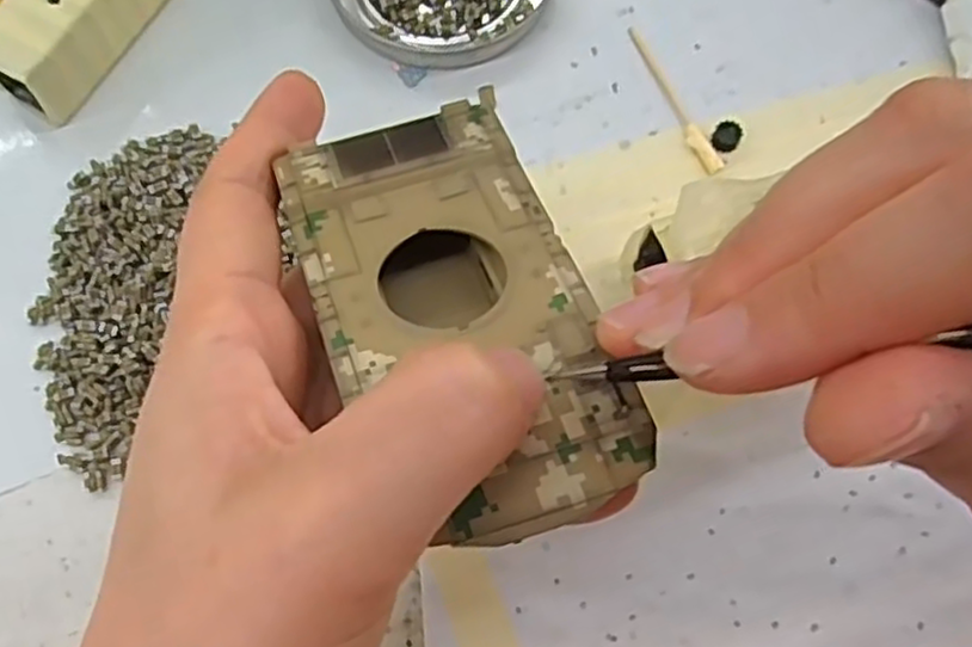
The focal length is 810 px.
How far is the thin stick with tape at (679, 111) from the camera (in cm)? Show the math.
Edge pixels: (628, 33), (720, 172)
True size ~ 5.4 cm
Size in pixels = sqrt((720 - 628)**2 + (172 - 33)**2) = 167 px
Depth = focal length * true size / size in pixels = 810 * 5.4 / 167 = 26.2 cm
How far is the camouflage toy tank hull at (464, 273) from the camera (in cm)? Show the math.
Edge pixels: (364, 132), (559, 527)
True size ~ 8.7 cm
Size in pixels = sqrt((559 - 364)**2 + (527 - 132)**2) = 441 px
Depth = focal length * true size / size in pixels = 810 * 8.7 / 441 = 16.0 cm
